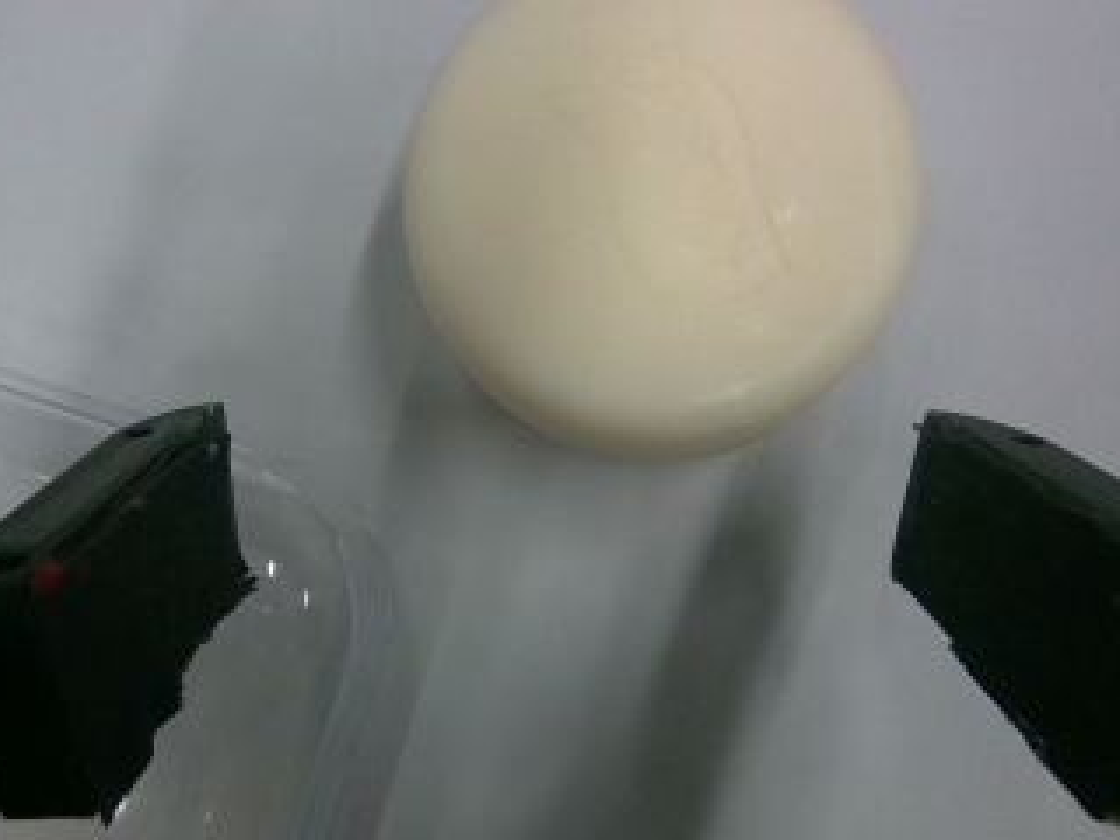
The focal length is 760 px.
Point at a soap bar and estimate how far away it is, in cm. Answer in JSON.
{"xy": [663, 218], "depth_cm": 8.9}
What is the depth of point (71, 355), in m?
0.135
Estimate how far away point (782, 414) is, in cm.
9.1
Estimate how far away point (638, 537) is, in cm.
12.7
